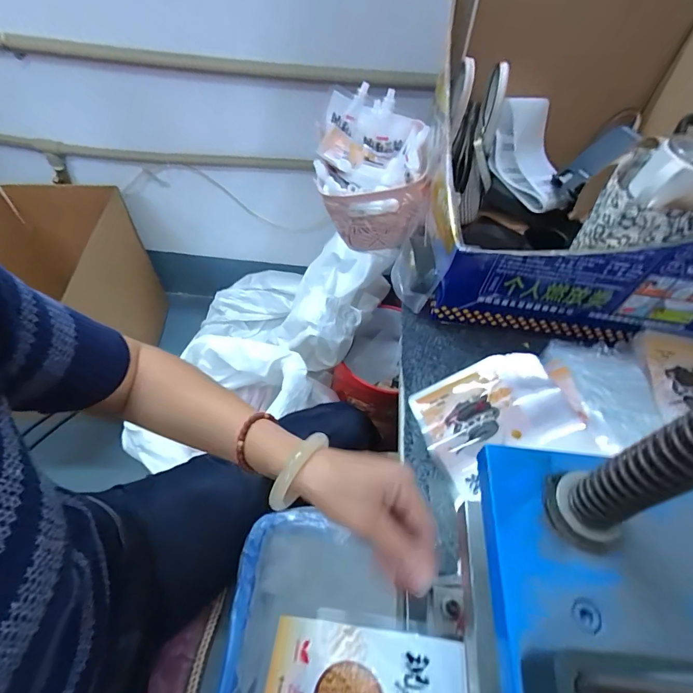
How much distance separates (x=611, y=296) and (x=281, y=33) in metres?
0.85

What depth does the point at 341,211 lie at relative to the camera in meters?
0.58

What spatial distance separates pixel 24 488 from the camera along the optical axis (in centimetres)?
21.5

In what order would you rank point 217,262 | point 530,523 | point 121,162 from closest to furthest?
point 530,523 < point 121,162 < point 217,262

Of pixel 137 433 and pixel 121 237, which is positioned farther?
pixel 121 237

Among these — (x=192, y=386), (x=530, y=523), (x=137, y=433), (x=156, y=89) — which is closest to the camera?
(x=530, y=523)

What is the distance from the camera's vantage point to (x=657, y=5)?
581 mm

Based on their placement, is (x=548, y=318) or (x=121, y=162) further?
(x=121, y=162)

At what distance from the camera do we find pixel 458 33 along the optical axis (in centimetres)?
67.1

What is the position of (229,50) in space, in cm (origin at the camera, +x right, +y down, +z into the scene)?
(-28.2, -71.5, 98.5)

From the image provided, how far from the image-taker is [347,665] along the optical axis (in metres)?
0.29

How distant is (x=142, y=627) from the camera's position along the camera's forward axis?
41.0cm

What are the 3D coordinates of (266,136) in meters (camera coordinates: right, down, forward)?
(-0.195, -0.513, 0.998)

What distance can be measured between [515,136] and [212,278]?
1010 millimetres

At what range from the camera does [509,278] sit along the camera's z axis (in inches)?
18.70

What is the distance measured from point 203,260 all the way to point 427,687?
124.7 cm

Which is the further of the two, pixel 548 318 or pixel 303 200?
pixel 303 200

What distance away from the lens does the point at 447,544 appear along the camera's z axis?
0.39m

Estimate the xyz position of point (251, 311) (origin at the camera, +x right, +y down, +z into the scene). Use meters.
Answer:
(-0.299, -0.111, 1.291)

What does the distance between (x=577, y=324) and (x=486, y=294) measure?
133 millimetres

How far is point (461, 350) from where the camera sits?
53.0 centimetres

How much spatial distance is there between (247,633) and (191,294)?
1156 mm

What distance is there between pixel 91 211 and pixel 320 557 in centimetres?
106.7
